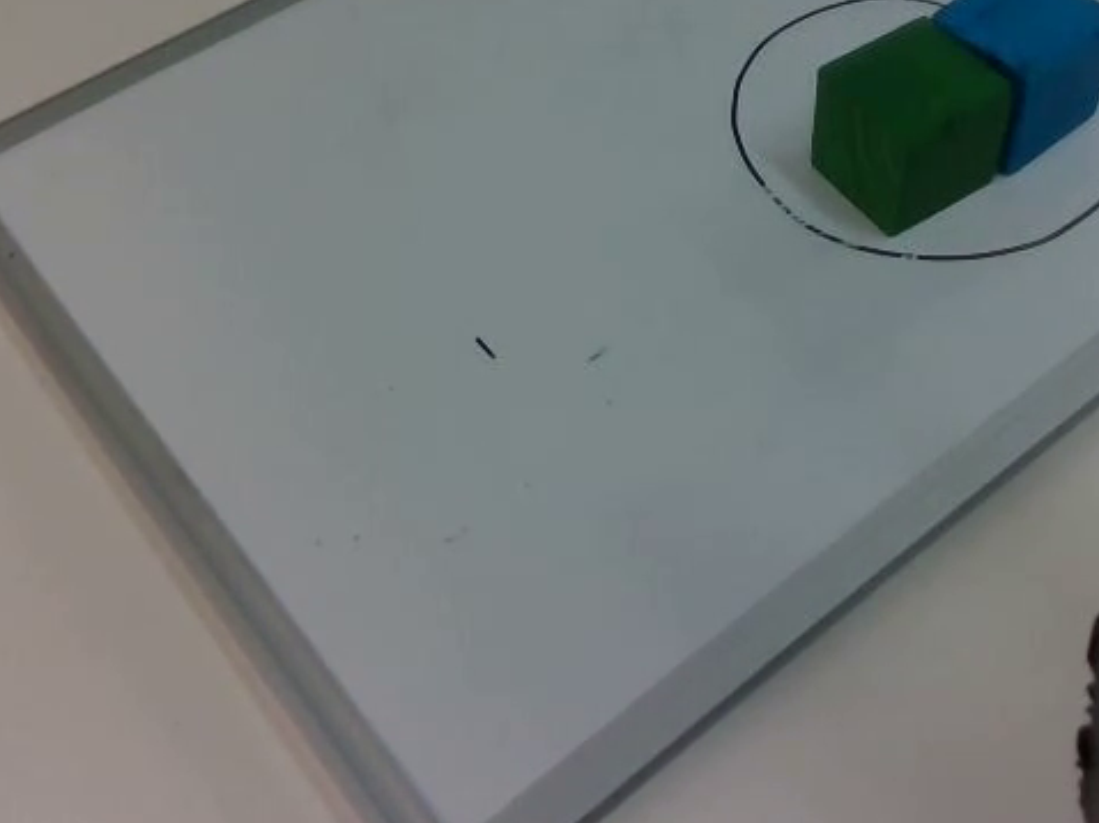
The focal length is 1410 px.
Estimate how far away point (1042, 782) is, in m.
0.391
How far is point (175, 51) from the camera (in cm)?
62.8
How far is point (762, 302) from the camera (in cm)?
50.8
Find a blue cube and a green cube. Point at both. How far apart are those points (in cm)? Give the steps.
Blue cube: pixel (1051, 35), depth ≈ 51.2 cm
Green cube: pixel (913, 113), depth ≈ 49.3 cm
Gap across the image ≈ 6.2 cm
Depth gap = 51.2 − 49.3 = 1.9 cm
Straight-line distance = √(gap across the image² + depth gap²) = √(6.2² + 1.9²) = 6.5 cm
